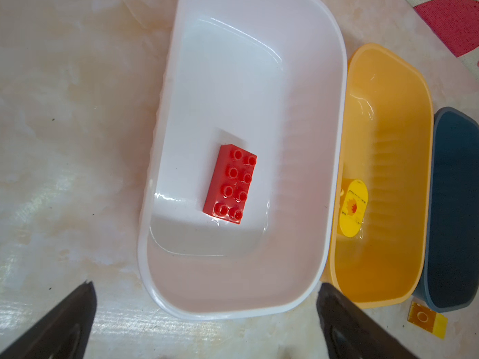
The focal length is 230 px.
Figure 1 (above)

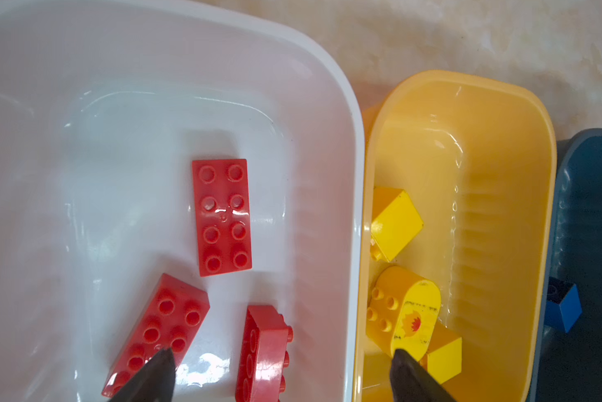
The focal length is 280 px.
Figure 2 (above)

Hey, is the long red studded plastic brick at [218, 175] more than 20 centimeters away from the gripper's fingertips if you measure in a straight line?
No
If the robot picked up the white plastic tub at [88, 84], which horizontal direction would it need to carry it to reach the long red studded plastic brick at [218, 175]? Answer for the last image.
Right
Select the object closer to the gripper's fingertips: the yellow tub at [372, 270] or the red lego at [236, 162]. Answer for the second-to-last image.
The red lego
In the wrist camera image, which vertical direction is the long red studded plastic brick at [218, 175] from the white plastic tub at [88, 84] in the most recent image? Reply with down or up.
Down
